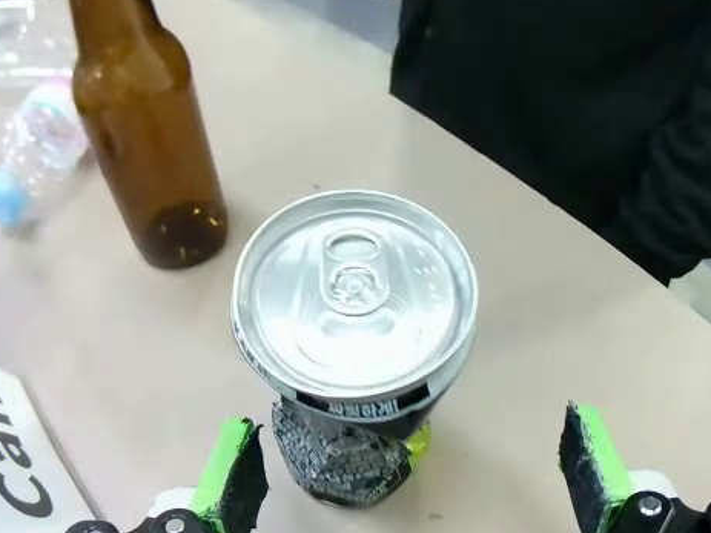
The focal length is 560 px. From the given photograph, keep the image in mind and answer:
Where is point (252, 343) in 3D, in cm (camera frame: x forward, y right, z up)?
(12.1, -2.3, -1.7)

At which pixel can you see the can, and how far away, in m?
(352, 341), 0.121 m

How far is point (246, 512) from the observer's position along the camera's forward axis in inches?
4.98

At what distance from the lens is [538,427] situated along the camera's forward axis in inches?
9.18

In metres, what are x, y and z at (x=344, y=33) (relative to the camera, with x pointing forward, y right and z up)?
(2.275, -0.058, 1.012)

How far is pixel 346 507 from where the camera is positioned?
0.21 metres

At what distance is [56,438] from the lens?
0.753ft

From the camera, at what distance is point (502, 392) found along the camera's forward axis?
0.803 ft

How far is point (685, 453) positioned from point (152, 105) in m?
0.28

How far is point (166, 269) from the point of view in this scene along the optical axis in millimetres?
288

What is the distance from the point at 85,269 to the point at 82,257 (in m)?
0.01

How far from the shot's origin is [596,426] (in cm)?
12.7

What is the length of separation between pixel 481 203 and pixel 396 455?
173 mm

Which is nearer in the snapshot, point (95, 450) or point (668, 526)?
point (668, 526)

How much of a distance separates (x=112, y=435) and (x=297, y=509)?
9.2cm

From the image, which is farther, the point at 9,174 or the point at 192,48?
the point at 192,48

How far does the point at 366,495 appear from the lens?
19.8cm

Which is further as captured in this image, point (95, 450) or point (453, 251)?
point (95, 450)
